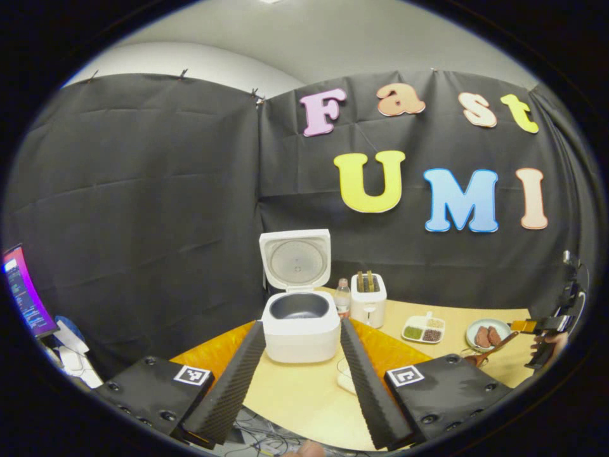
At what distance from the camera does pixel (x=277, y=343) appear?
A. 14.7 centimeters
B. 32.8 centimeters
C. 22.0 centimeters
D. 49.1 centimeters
D
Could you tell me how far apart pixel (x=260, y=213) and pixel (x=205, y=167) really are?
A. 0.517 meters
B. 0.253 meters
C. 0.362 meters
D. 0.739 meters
A
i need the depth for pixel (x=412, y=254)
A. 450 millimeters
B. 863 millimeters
B
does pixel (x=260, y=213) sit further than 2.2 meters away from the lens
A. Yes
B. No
B
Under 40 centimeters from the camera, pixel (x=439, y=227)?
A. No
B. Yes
A
